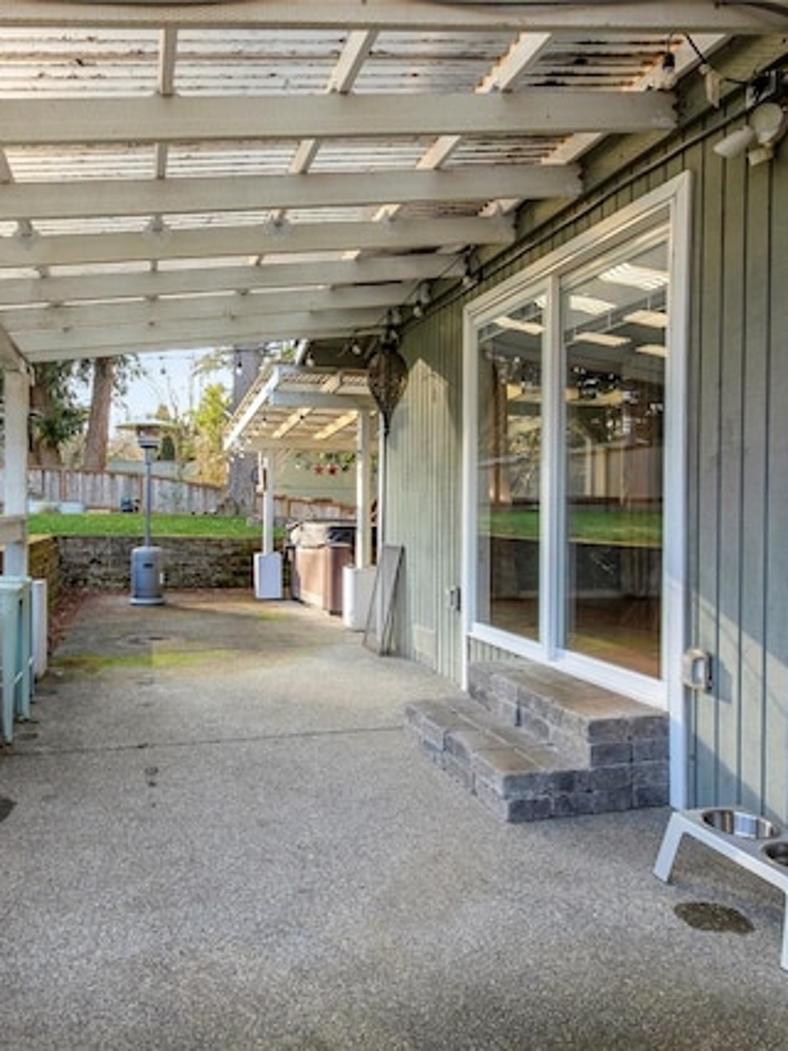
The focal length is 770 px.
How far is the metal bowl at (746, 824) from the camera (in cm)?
273.4
